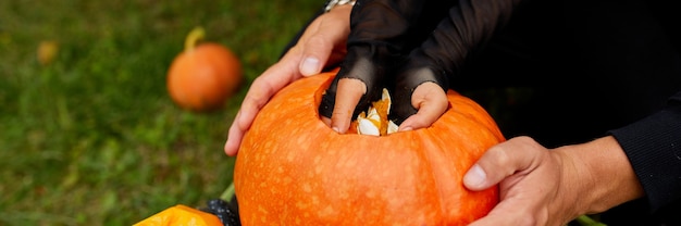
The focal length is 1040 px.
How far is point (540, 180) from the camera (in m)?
1.18
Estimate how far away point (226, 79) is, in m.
2.05
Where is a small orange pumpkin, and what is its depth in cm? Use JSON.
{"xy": [203, 74], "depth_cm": 201.7}
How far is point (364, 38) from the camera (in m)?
1.35
